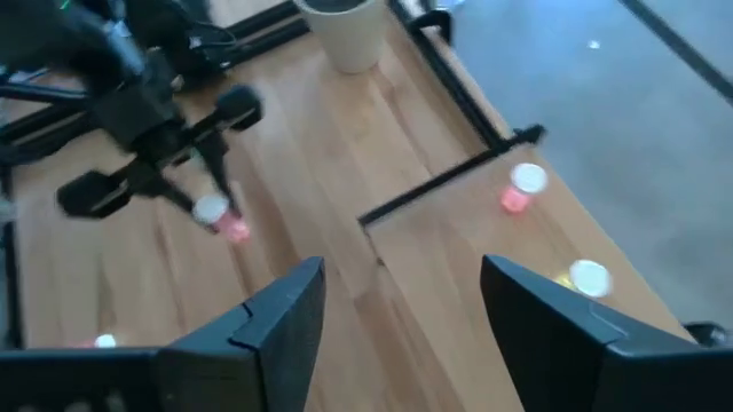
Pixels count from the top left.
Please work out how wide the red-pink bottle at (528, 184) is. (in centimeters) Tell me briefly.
Around 2.4cm across.
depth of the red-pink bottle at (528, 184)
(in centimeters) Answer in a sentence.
The camera is 30.9cm from the red-pink bottle at (528, 184).
